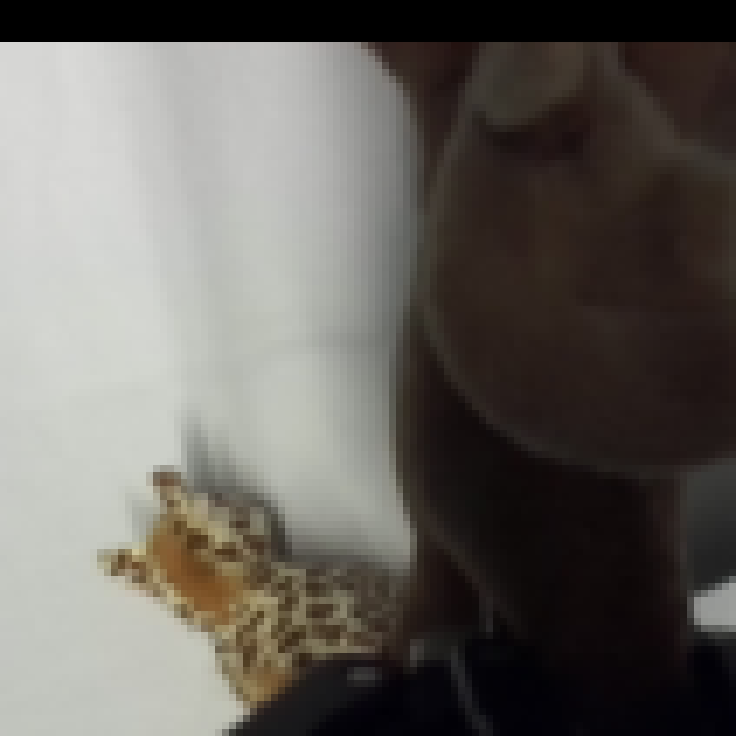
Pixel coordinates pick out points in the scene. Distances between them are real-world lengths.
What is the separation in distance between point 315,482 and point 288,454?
0.71 inches

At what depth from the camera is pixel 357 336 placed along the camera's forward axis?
1.241 ft

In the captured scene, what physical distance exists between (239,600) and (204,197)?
0.17m

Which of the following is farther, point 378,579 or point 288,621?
point 378,579

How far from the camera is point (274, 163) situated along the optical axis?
0.37m

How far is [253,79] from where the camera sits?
1.214 ft

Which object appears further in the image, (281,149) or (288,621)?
(281,149)

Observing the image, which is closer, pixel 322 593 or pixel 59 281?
pixel 322 593

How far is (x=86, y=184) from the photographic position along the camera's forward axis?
1.260 feet

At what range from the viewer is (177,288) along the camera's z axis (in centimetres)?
38.5

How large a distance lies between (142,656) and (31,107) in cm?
25.5

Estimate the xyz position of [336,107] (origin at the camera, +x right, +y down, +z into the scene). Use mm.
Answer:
(-12, -106, 367)

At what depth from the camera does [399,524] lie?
386 millimetres

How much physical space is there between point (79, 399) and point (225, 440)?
0.07 meters

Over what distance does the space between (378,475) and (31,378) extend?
0.17 metres

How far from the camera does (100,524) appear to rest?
15.92 inches

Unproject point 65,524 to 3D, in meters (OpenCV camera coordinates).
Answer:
(-0.145, 0.076, 0.406)

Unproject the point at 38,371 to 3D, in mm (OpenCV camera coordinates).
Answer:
(-150, 3, 398)

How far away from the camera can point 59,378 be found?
0.40 meters

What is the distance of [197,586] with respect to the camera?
1.126 feet

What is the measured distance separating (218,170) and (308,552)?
0.17 metres
